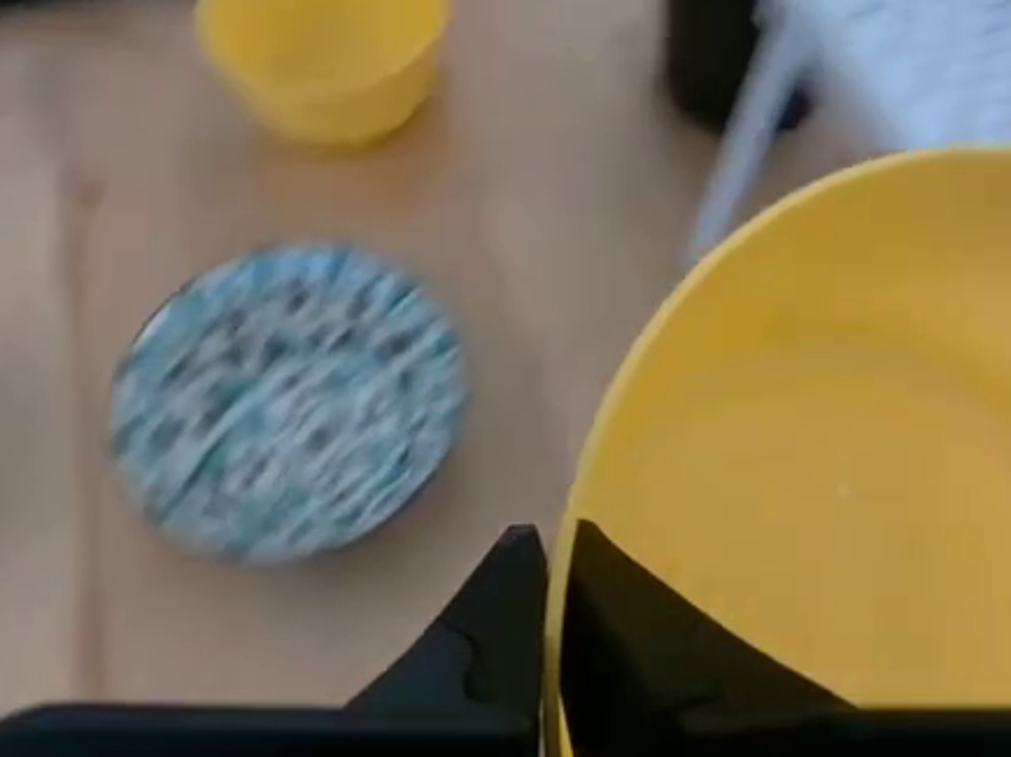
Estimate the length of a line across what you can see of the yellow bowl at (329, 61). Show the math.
Real span ≈ 9.9 cm
Edges: (224, 73), (436, 73)
Apparent span = 436 − 224 = 212 px
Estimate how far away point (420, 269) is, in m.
0.346
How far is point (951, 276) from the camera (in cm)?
12.6
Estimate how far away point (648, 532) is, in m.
0.124
